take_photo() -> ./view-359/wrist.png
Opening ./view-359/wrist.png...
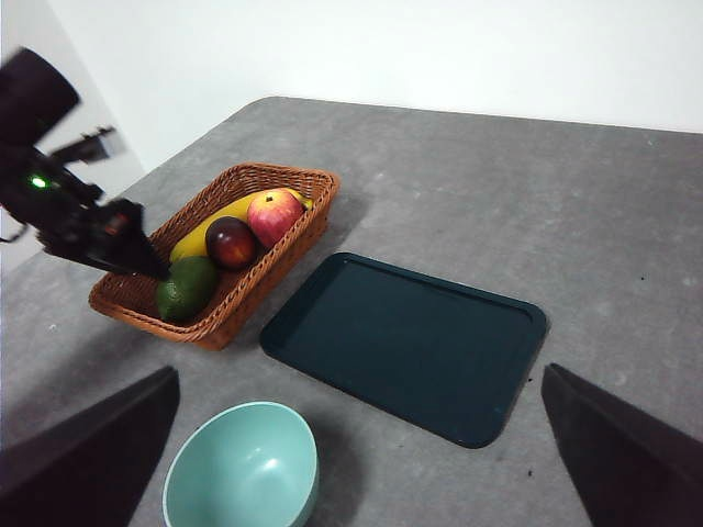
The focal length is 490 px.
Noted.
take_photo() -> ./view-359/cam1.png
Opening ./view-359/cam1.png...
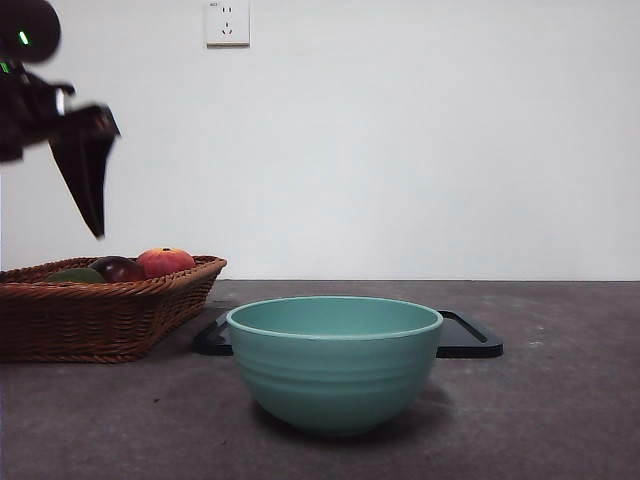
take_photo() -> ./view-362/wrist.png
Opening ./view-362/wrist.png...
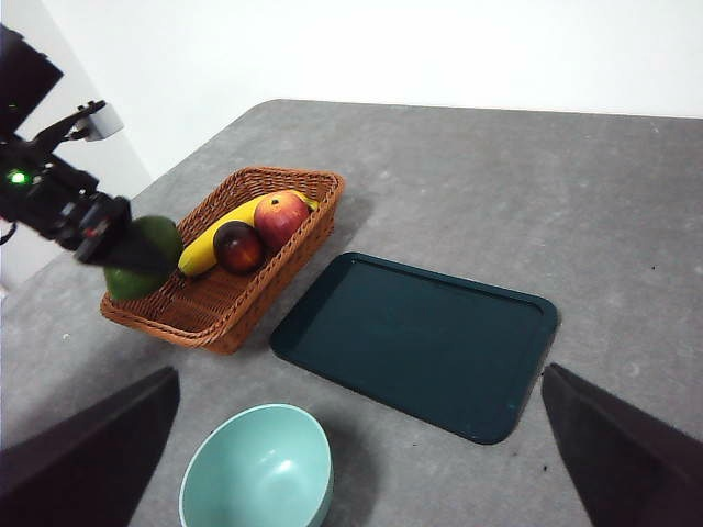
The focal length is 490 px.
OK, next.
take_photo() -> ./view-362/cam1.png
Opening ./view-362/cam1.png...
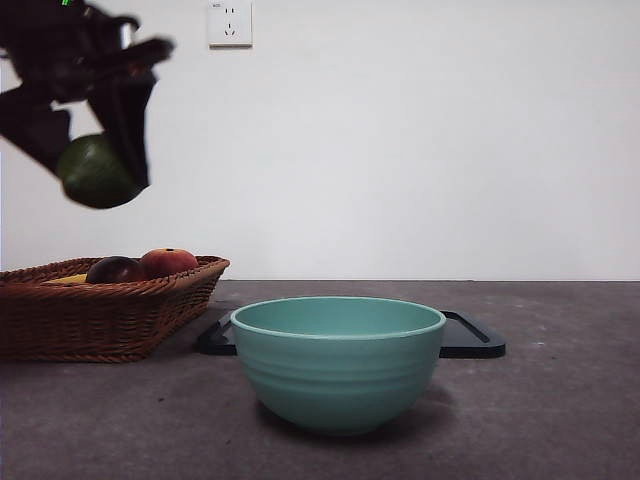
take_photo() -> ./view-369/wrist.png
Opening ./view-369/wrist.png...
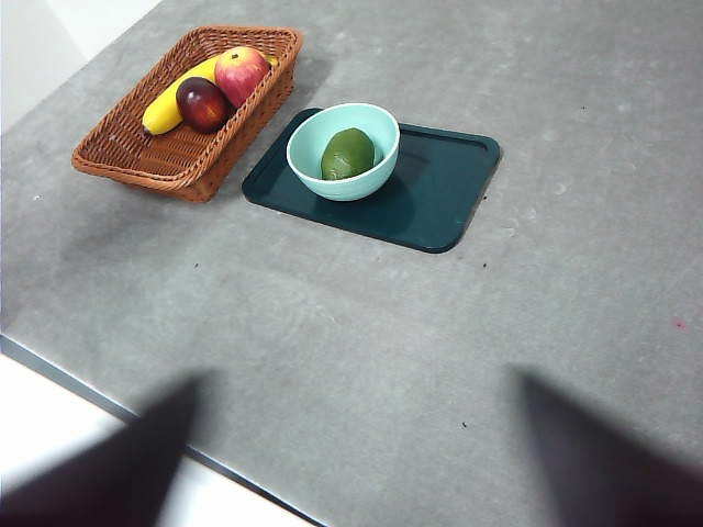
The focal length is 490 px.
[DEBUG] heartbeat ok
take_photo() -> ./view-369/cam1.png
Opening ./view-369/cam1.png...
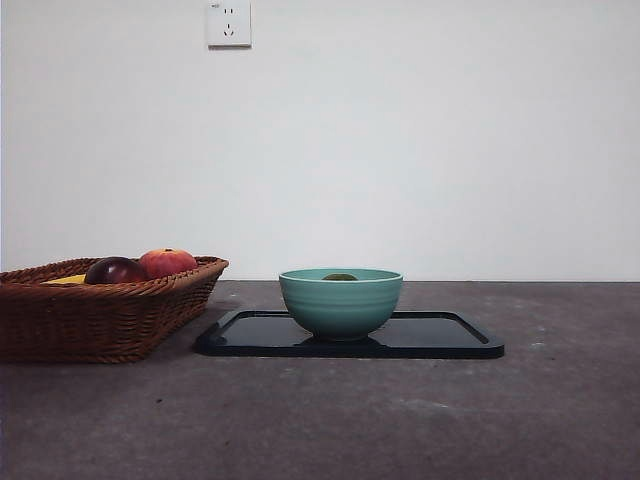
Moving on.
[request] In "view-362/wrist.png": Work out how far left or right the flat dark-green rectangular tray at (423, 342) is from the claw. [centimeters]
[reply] right by 6.2
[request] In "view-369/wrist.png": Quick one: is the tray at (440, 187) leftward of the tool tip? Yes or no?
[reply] No.
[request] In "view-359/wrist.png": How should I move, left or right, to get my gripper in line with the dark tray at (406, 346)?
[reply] right
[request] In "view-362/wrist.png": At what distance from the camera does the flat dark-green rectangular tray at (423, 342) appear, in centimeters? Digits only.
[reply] 48.9
